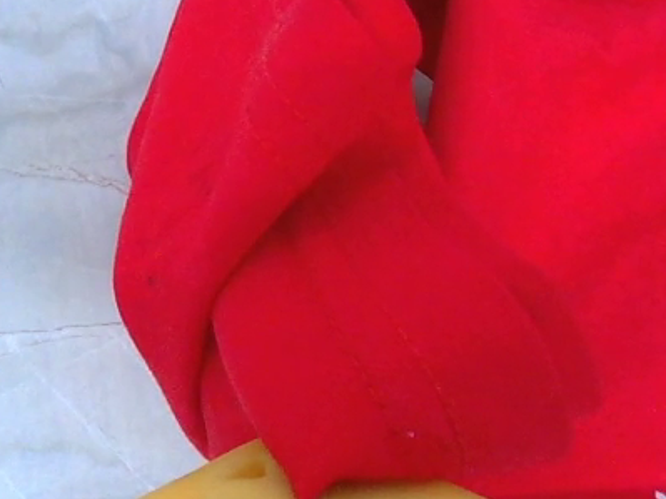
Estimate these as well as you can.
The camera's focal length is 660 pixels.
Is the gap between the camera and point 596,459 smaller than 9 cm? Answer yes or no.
no
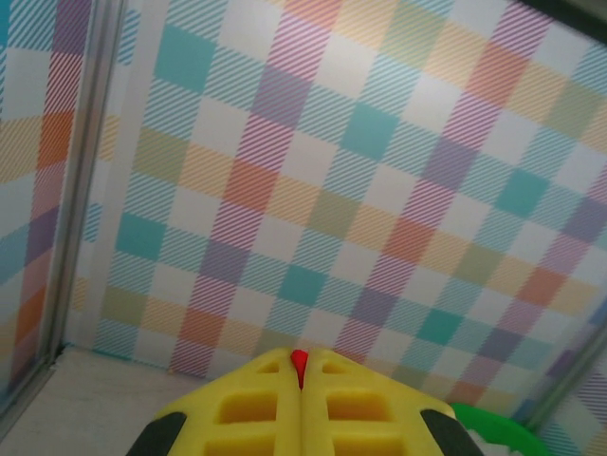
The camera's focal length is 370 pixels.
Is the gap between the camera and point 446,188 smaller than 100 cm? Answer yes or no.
yes
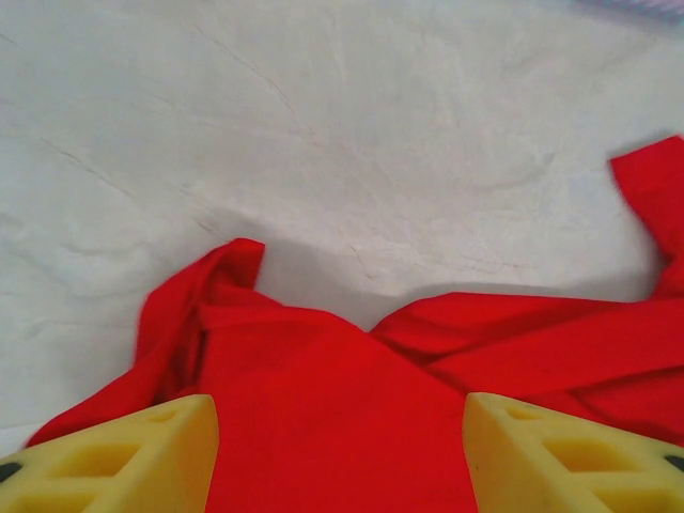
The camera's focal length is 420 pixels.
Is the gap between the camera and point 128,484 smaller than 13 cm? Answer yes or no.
yes
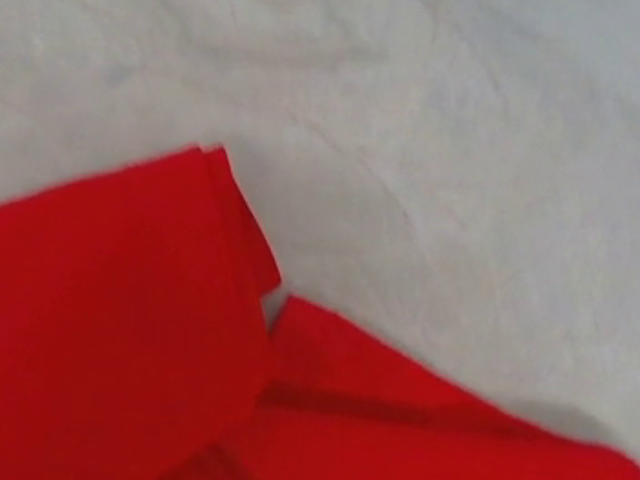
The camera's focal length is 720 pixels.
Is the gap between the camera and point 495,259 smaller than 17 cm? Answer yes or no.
no
